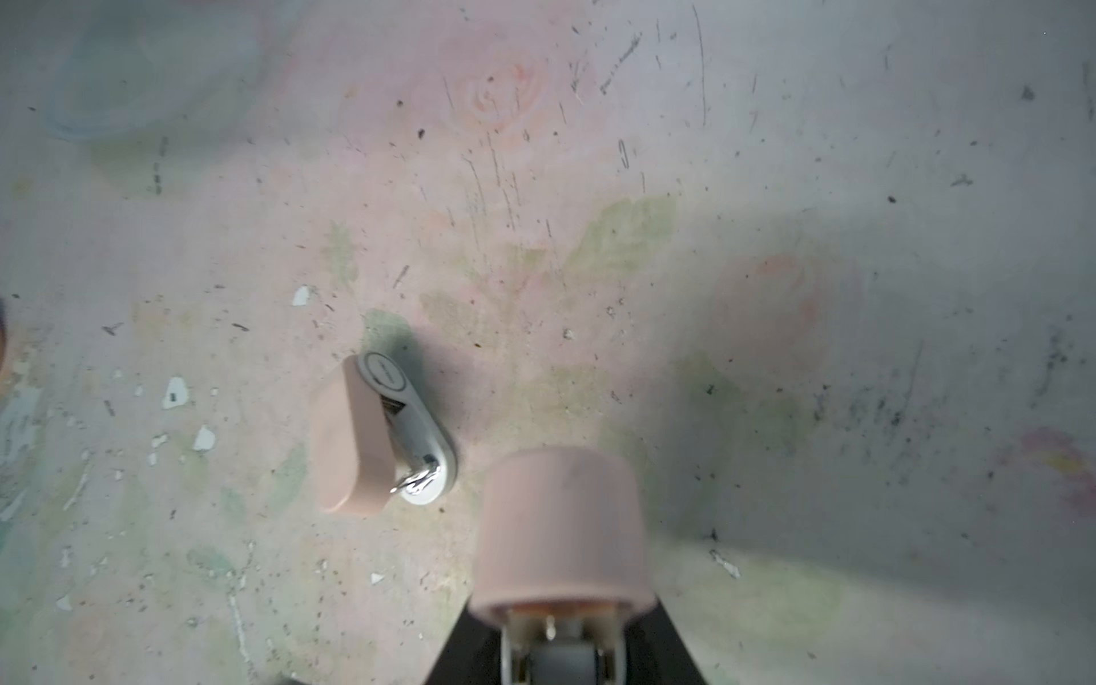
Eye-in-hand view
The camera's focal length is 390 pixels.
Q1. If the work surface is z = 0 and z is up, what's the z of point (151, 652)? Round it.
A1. 0.00 meters.

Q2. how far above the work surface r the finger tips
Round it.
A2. 0.06 meters.

